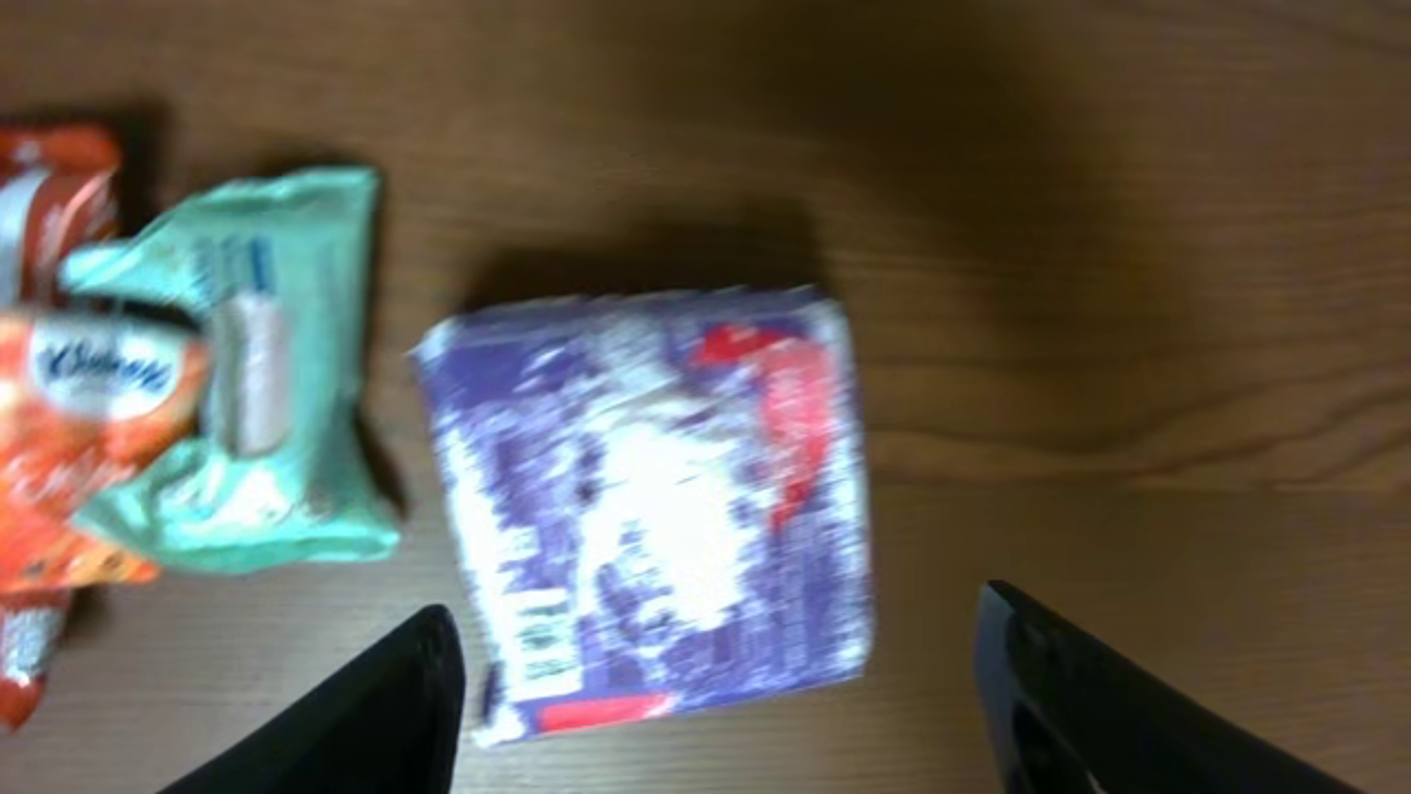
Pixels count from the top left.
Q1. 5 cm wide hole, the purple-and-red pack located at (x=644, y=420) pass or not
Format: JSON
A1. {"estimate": false}

